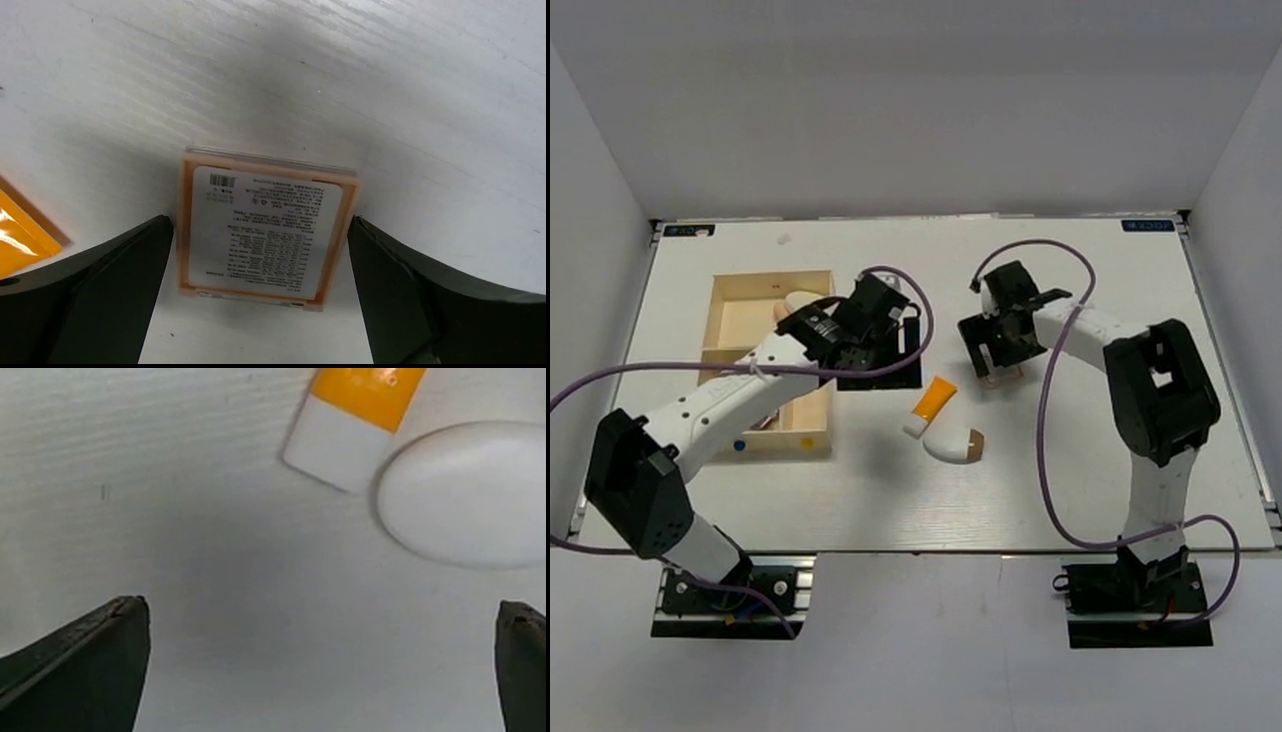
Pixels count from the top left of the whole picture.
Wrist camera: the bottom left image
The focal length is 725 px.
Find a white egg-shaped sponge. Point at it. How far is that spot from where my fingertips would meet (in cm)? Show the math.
Where the fingertips would meet: pixel (318, 614), depth ~ 14.9 cm
White egg-shaped sponge: pixel (479, 493), depth ~ 28.3 cm
Forward = object depth - fingertip depth = 28.3 - 14.9 = 13.4 cm
Right of the fingertips ~ 5.8 cm
Down from the fingertips ~ -3.2 cm
Total distance = sqrt(forward**2 + right**2 + down**2) = sqrt(13.4**2 + 5.8**2 + (-3.2)**2) = 14.9 cm
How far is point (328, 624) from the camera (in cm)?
31.2
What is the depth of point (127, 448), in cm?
26.6
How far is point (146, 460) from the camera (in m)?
0.270
